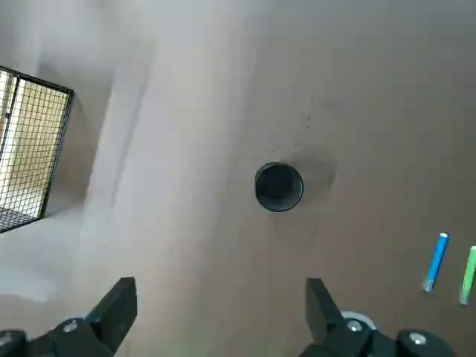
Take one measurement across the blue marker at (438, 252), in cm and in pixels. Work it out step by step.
Real size ≈ 13.8 cm
Opposite edges: (426, 290), (445, 232)
Apparent size = √((445 - 426)² + (290 - 232)²) = 61 px
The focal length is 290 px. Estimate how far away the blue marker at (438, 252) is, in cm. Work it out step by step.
Depth = focal length · real size / apparent size = 290 · 13.8 / 61 = 65.6 cm
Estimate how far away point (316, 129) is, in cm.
60.8
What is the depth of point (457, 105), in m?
0.59
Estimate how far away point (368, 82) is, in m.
0.59
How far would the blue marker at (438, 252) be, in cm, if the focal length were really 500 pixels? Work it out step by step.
Depth = focal length · real size / apparent size = 500 · 13.8 / 61 = 113.1 cm
